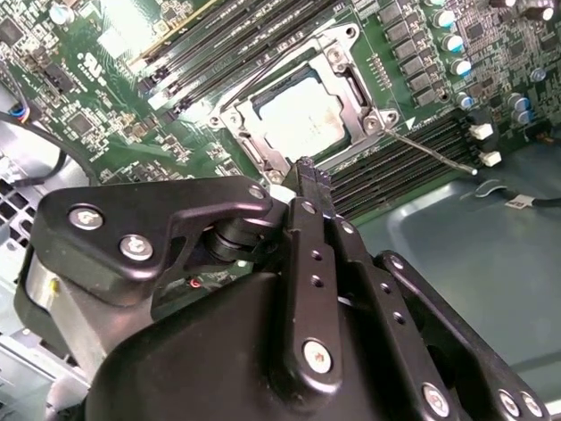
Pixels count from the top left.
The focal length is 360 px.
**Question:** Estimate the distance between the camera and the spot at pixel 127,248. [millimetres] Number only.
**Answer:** 68

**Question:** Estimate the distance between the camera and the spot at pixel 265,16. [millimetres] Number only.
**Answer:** 186

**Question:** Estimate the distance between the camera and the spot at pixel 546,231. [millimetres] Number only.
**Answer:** 177

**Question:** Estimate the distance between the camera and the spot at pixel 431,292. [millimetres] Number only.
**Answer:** 112

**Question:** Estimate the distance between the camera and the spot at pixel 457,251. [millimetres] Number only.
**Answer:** 201

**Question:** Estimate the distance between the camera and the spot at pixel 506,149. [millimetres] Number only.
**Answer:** 227

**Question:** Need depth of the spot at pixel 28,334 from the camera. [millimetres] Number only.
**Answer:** 219

